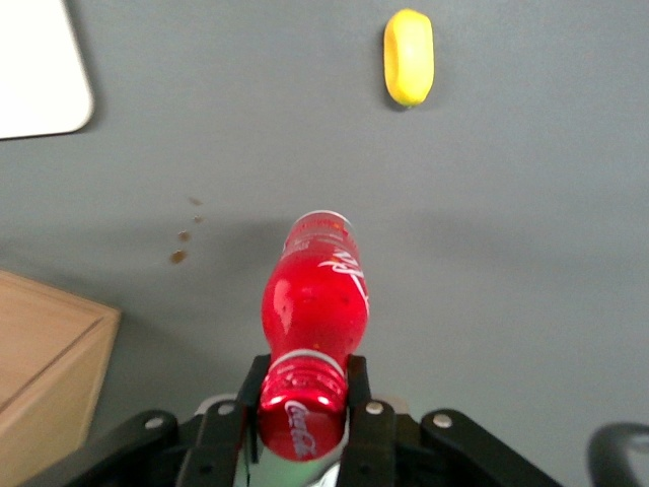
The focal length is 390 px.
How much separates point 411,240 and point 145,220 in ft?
1.011

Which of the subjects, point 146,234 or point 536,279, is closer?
point 146,234

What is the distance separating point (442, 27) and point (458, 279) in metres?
0.280

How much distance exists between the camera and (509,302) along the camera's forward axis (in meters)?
0.494

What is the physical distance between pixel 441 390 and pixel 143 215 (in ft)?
1.465

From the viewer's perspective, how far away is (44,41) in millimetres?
377

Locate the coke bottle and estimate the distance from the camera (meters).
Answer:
(314, 304), 0.156 meters

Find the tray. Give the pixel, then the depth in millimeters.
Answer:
(42, 71), 386 millimeters

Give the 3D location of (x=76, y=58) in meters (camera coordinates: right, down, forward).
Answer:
(-0.250, -0.183, 0.382)

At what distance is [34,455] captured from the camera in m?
0.390

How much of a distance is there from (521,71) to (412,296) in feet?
0.906

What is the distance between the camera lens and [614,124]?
0.420m

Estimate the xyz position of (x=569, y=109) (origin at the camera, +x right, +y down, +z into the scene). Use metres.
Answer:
(0.256, -0.144, 0.414)

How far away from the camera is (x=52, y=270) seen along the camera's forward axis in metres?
0.465

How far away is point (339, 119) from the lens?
41.1 centimetres

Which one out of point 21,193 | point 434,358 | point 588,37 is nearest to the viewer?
point 588,37

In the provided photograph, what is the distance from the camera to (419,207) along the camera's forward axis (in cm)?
44.7

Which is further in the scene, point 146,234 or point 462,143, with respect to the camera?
point 146,234

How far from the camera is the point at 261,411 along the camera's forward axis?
4.60 inches
